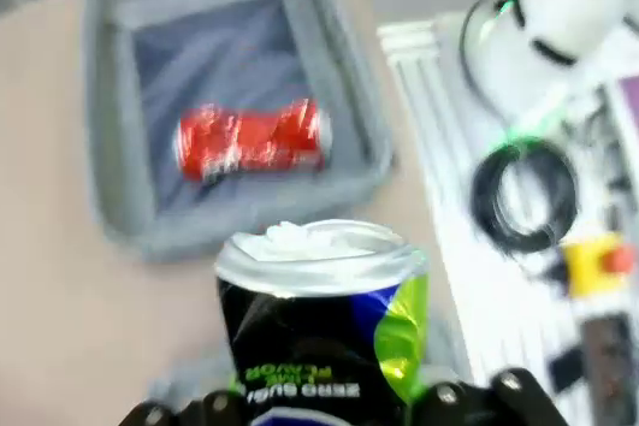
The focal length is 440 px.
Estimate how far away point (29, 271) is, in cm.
36.6
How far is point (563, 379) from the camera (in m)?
0.480
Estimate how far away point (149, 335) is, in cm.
35.6
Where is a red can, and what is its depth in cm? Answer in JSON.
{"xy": [219, 140], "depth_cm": 34.7}
